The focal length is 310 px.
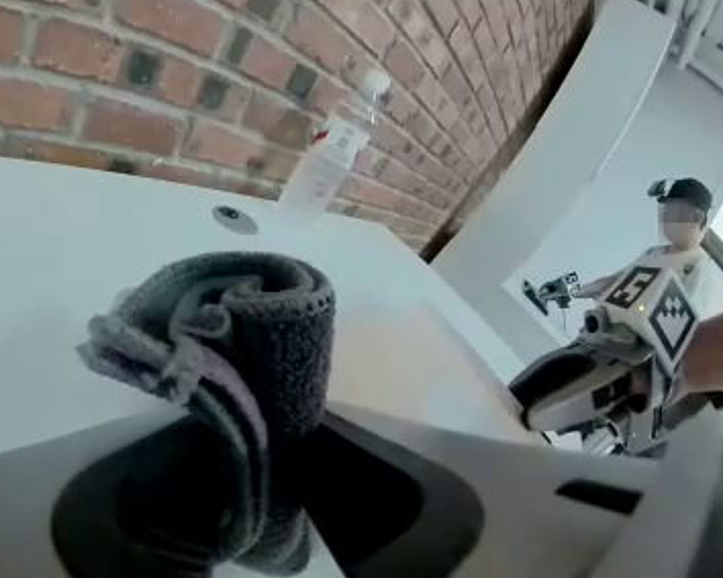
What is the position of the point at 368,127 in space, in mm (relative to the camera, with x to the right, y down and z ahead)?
(18, -199, 363)

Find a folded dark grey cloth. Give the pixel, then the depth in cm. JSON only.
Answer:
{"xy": [233, 384], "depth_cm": 6.7}

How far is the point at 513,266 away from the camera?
110.6 centimetres

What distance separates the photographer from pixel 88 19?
0.421 feet

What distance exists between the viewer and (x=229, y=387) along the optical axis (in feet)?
0.218

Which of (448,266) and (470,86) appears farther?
(448,266)

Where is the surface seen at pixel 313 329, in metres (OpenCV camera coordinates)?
(-0.011, 0.010, 0.076)

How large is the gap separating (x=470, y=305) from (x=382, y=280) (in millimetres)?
811

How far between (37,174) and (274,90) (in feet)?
0.946

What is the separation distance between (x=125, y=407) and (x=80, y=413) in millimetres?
23

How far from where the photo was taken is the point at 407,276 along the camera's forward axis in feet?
1.825

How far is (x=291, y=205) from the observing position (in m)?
0.401

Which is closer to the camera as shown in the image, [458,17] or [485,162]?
[458,17]

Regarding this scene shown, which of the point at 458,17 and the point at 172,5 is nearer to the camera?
the point at 172,5

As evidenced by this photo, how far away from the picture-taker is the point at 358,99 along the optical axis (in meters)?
0.347

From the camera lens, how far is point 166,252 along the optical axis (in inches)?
8.51

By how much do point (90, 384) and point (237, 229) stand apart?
0.763 ft

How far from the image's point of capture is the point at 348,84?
40.3cm
